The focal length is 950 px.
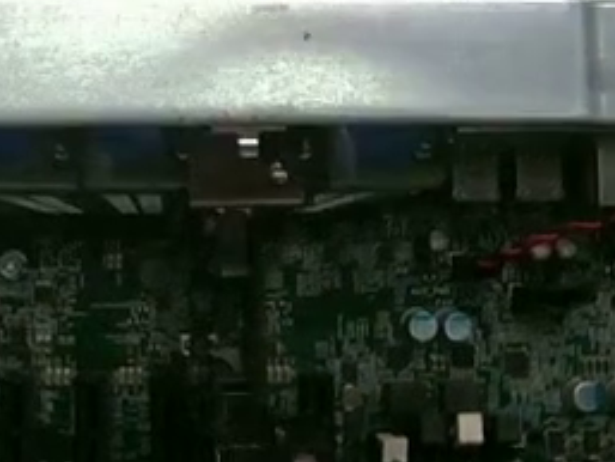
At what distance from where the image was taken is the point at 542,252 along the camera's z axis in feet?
0.88

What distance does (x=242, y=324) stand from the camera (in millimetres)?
267

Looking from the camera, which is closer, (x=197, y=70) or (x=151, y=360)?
(x=197, y=70)

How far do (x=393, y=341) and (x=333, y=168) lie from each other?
121mm

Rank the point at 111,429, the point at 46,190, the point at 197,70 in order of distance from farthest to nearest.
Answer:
1. the point at 111,429
2. the point at 46,190
3. the point at 197,70

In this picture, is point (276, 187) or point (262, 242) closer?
point (276, 187)

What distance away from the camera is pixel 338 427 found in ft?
0.88

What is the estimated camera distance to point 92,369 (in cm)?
26.0

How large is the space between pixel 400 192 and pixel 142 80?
0.218ft

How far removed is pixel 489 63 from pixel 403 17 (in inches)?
0.49

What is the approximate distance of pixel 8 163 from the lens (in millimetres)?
152

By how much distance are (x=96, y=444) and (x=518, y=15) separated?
0.18 meters

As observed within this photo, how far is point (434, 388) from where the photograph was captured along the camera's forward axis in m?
0.27

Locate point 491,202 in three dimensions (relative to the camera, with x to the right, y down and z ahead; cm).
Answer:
(5.2, -0.8, 27.3)

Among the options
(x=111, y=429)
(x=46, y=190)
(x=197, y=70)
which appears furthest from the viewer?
(x=111, y=429)

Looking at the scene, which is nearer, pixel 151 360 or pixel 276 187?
pixel 276 187

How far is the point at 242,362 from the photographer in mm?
266

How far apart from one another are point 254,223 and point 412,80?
0.15 m

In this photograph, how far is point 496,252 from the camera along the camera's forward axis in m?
0.26

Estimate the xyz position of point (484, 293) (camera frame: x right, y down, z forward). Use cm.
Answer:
(5.0, 1.7, 27.7)

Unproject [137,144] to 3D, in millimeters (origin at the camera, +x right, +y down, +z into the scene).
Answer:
(-28, -14, 151)

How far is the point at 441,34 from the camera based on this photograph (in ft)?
0.40

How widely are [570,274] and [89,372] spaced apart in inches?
5.49
